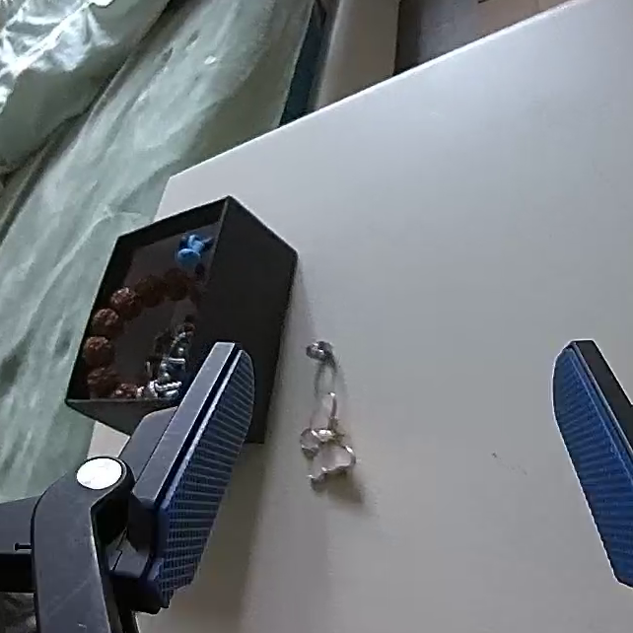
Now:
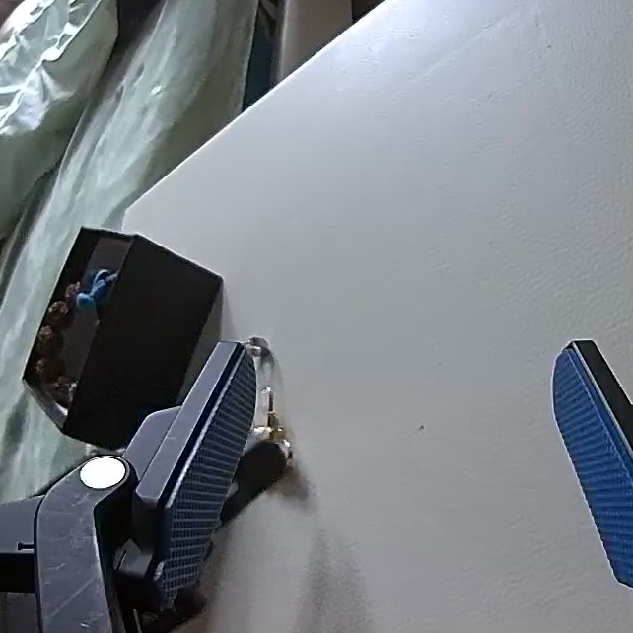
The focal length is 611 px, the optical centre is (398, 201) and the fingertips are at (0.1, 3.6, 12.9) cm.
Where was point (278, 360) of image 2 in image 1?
[341, 365]
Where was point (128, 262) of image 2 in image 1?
[225, 224]
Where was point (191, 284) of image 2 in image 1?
[274, 254]
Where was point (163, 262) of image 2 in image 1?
[251, 229]
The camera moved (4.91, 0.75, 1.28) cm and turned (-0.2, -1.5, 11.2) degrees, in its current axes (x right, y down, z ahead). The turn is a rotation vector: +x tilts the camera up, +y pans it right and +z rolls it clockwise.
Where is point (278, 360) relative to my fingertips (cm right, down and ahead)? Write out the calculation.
Same point in image 1: (341, 365)
Lens distortion: small
Corrected for the turn = (341, 365) rotated by (0.2, 1.5, -11.2) degrees = (390, 369)
Disparity in x = 390 − 278 = 112 px
Pixels from centre = 390 − 398 = -8 px
Depth = (focal length × move right − pixels from centre × move ahead) / disparity = (611 × 4.91 − (-8) × 1.28) / 112 = (3000.01 − (-10.24)) / 112 = 3010.25 / 112 = 26.9 cm
Right of the camera ≈ -5.5 cm
Down from the camera ≈ 7.2 cm
Offset = (right, down, depth) − fingertips = (-5.5, 7.2, 26.9) − (0.1, 3.6, 12.9) = (-5.6, 3.6, 14.0) cm
Would closing now pinch that exact spot? no
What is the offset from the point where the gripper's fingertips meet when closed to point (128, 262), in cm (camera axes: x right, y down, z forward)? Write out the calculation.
Same point in image 1: (225, 224)
Lens distortion: too large to triangulate
Depth by eye ≈ 28.2 cm
Right of the camera ≈ -13.4 cm
Down from the camera ≈ 3.0 cm
Offset = (right, down, depth) − fingertips = (-13.4, 3.0, 28.2) − (0.1, 3.6, 12.9) = (-13.5, -0.6, 15.3) cm
Would closing now pinch that exact spot? no
